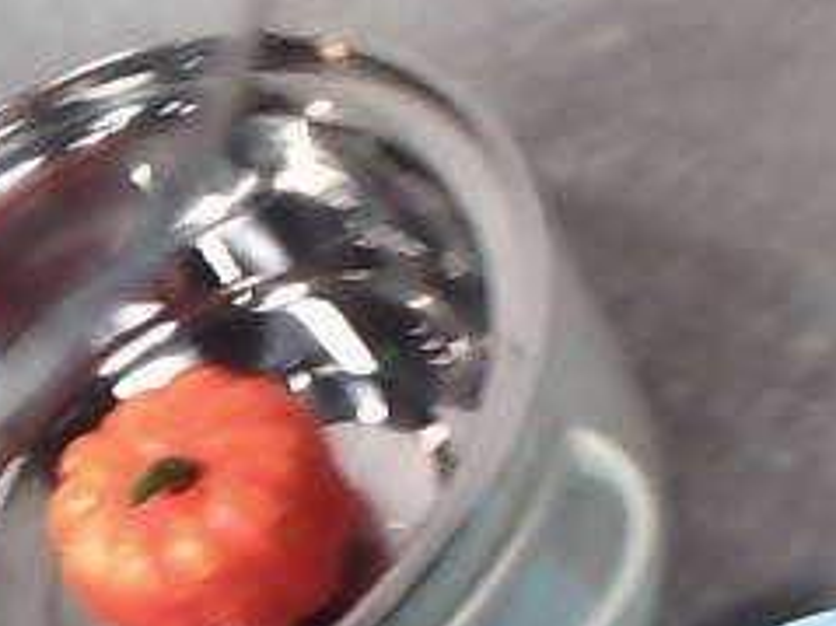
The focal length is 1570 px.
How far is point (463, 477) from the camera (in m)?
0.342
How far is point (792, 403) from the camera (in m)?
0.485
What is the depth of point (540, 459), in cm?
35.3
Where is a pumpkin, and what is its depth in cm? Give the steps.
Position in the image: (201, 508)
Edges: (72, 586), (332, 456)
Apparent size = √((332 − 72)² + (586 − 456)²) = 291 px
Real size ≈ 7.5 cm
Depth = focal length × real size ÷ apparent size = 1570 × 7.5 ÷ 291 = 40.5 cm
